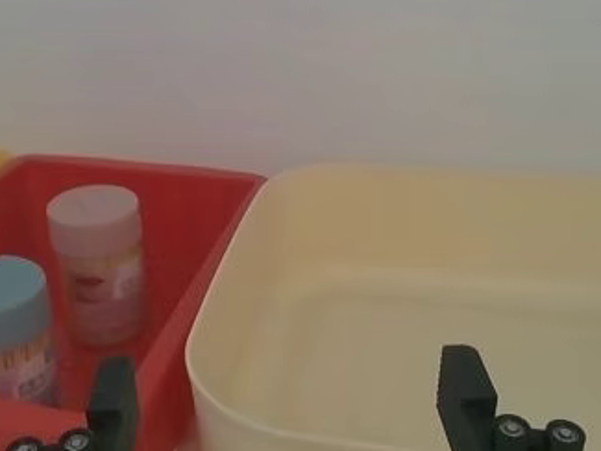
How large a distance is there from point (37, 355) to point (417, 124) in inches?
12.15

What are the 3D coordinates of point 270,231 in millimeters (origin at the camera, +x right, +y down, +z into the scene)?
(-18, 4, 442)

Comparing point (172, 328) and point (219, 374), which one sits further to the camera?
point (219, 374)

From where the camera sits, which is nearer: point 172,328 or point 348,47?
point 172,328

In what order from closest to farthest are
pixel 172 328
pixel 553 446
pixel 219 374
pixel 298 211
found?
pixel 553 446 < pixel 172 328 < pixel 219 374 < pixel 298 211

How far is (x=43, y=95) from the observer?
1.794 feet

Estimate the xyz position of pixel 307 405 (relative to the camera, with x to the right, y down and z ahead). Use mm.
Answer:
(3, 93, 380)

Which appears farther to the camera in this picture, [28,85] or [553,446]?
[28,85]

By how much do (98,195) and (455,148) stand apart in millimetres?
254

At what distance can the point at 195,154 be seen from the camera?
550 millimetres

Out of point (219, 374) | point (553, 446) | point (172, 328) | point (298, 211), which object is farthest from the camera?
point (298, 211)

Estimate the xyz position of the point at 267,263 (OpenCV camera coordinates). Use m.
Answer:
(-0.021, 0.023, 0.448)

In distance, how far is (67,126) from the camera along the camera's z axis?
556mm

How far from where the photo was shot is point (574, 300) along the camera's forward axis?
1.560ft

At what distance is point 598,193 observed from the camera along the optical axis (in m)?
0.462

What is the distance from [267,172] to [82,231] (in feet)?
0.660

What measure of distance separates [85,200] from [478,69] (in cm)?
27.2

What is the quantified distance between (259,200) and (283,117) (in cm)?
13.0

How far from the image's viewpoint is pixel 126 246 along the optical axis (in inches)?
15.22

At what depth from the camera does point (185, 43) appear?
51.4 cm

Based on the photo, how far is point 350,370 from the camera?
406 millimetres

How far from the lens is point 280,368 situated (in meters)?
0.405

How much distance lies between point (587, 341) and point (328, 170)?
184 mm
